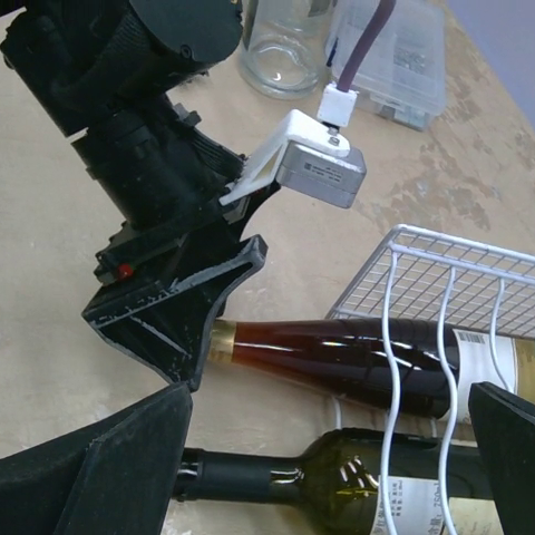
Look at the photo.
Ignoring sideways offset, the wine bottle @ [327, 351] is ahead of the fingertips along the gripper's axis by 13.0cm.
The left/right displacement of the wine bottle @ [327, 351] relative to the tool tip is 0.3cm to the left.
